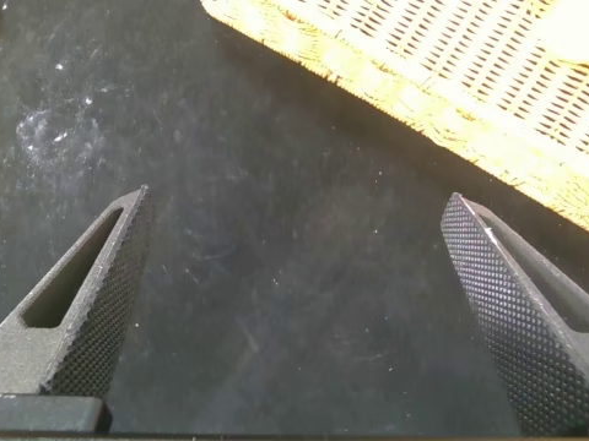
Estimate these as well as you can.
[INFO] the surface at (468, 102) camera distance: 21.4 centimeters
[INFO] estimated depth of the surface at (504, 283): 9.5 centimeters
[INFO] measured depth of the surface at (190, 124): 29.3 centimeters
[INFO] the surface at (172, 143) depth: 29.2 centimeters
